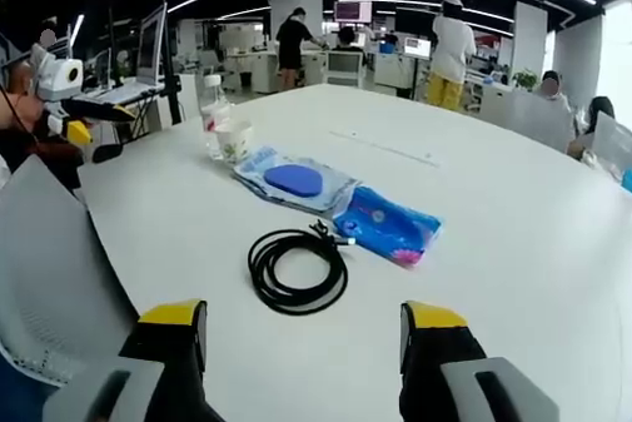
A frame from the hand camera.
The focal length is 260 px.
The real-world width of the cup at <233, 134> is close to 65 mm.
